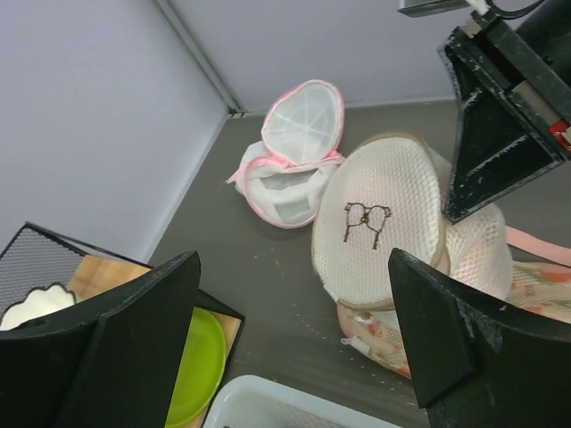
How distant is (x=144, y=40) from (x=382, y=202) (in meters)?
0.582

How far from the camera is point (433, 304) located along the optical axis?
0.331 ft

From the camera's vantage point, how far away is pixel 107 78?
0.590m

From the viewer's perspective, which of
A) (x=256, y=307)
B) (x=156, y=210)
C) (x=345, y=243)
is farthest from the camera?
(x=156, y=210)

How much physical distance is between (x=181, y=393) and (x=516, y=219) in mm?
474

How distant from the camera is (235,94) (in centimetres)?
82.4

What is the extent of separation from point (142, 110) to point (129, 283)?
63.1 cm

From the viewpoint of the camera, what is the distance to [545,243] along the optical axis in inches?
15.34

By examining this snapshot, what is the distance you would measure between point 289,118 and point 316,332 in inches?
14.99

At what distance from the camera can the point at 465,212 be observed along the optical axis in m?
0.247

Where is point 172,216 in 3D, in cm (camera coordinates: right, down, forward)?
(-23.3, 0.3, 69.2)

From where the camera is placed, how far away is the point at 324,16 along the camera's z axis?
0.586 m

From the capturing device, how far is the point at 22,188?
0.498m

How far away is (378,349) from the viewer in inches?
14.99

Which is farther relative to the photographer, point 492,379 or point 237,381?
point 237,381

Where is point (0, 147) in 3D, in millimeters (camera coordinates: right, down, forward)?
(-398, -92, 473)

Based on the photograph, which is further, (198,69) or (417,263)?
(198,69)
